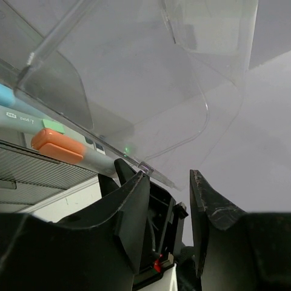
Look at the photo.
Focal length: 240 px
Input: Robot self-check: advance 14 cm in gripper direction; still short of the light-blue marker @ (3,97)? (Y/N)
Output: N
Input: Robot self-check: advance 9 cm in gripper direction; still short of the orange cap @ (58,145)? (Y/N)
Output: N
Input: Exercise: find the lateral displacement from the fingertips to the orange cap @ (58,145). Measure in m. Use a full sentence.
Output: Taken left-right from the claw, the orange cap @ (58,145) is located 0.109 m left.
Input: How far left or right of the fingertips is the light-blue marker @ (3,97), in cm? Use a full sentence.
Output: Measured left/right from the fingertips, the light-blue marker @ (3,97) sits 17.3 cm left.
